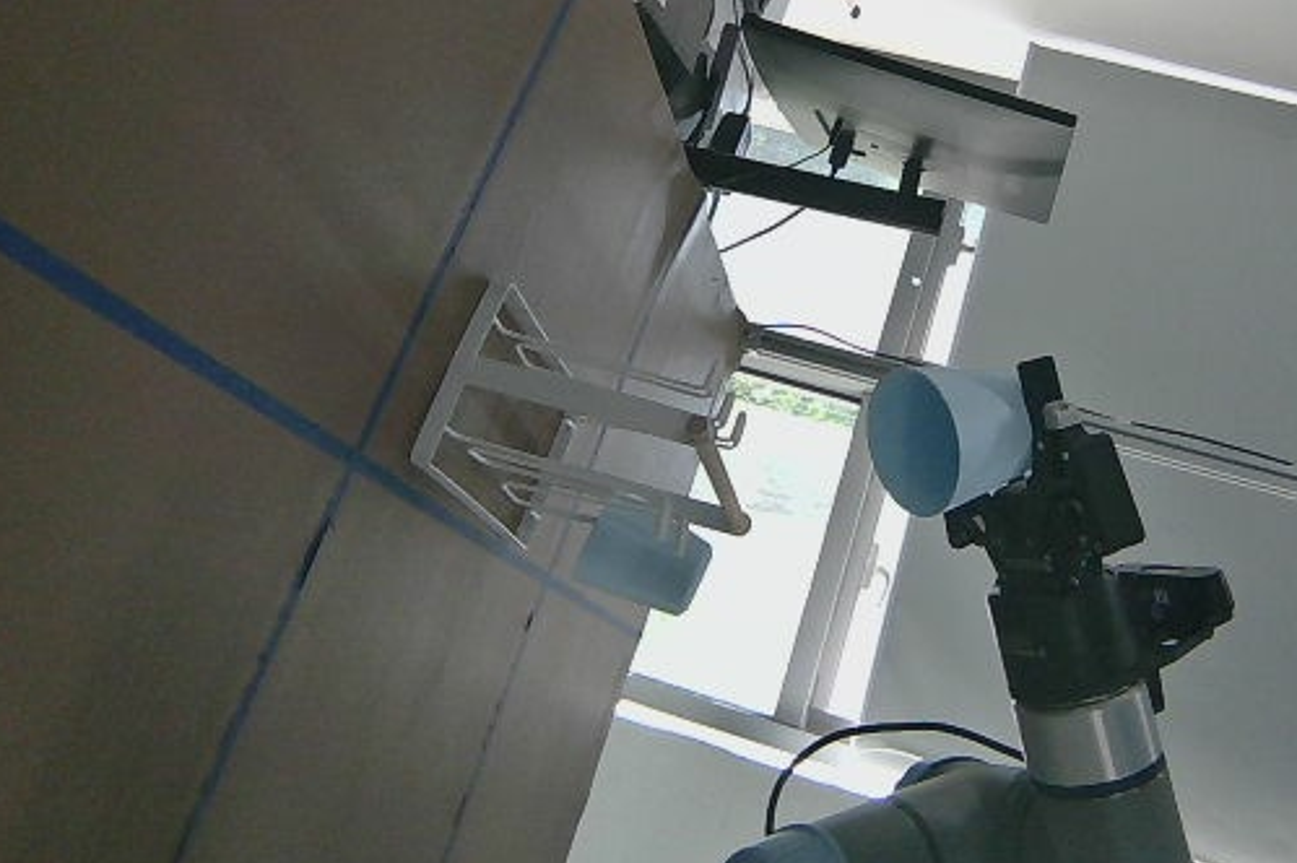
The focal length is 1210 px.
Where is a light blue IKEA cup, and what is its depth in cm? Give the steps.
Pixel: (952, 432)
Endpoints: (872, 453), (1031, 414)
Apparent size = √((1031 - 872)² + (453 - 414)²) = 164 px
Physical size ≈ 9.2 cm
Distance from the camera = focal length × physical size / apparent size = 1210 × 9.2 / 164 = 67.9 cm
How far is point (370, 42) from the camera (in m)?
0.607
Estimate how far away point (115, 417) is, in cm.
49.6
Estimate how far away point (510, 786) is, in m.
1.088
